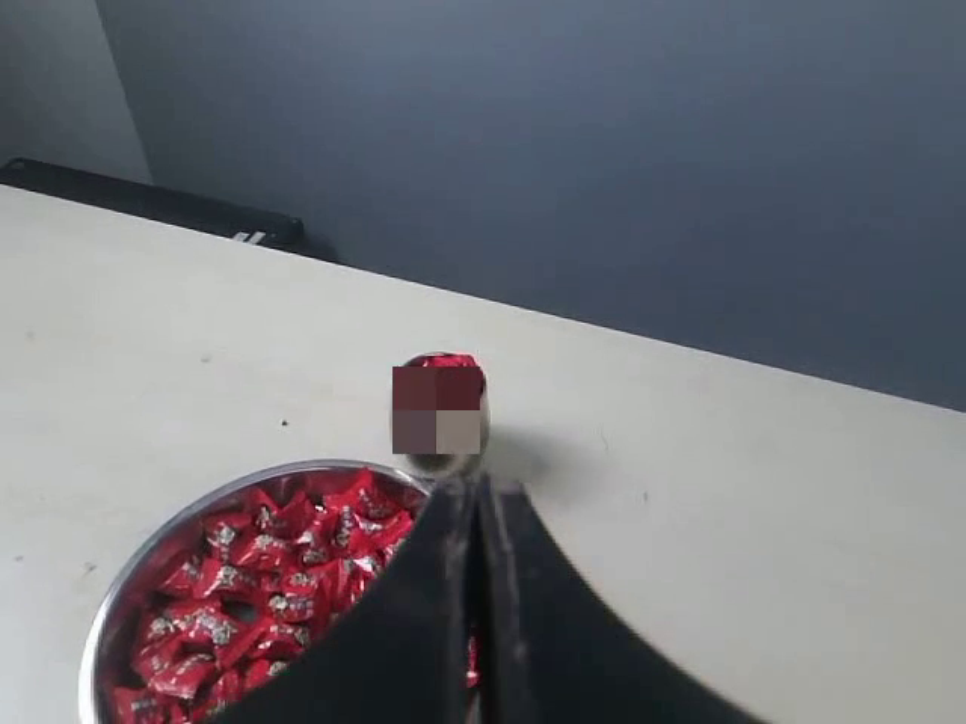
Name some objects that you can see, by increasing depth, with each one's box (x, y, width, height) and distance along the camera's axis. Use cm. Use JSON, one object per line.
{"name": "red wrapped candy", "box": [148, 653, 68, 48], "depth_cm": 39.9}
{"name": "red wrapped candy", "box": [192, 670, 51, 52], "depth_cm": 40.0}
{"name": "red wrapped candy", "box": [131, 637, 53, 45], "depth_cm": 42.9}
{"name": "round metal tray", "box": [78, 460, 351, 264], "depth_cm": 43.0}
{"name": "red wrapped candy", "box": [249, 621, 62, 38], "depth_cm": 43.7}
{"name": "red wrapped candy", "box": [193, 558, 64, 42], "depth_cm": 46.7}
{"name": "red wrapped candy", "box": [158, 552, 43, 45], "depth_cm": 47.0}
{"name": "red wrapped candy", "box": [294, 508, 46, 59], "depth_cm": 48.4}
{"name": "red wrapped candy", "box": [231, 532, 60, 40], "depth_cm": 48.7}
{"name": "red wrapped candy", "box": [202, 511, 50, 52], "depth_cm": 49.1}
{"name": "red wrapped candy", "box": [368, 510, 46, 39], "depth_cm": 49.7}
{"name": "red wrapped candy", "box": [251, 489, 64, 49], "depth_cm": 50.1}
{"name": "red wrapped candy", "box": [332, 505, 42, 53], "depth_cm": 50.3}
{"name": "red wrapped candy", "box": [325, 468, 75, 52], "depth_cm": 50.5}
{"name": "red wrapped candy", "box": [409, 353, 69, 15], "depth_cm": 53.6}

